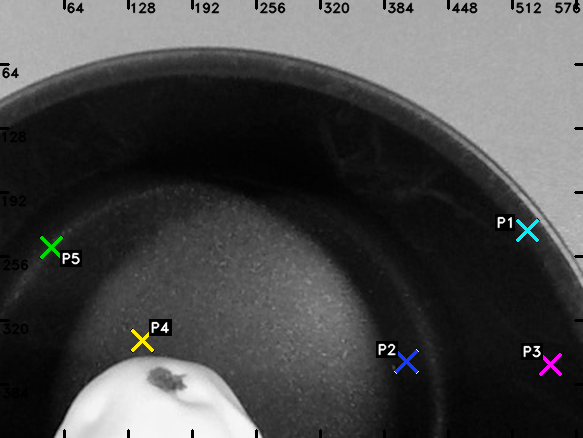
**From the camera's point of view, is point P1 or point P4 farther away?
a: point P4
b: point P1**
a

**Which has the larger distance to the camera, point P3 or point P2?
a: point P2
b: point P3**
a

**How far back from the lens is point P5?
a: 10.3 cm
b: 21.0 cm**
b

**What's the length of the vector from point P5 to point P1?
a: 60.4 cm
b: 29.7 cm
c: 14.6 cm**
c

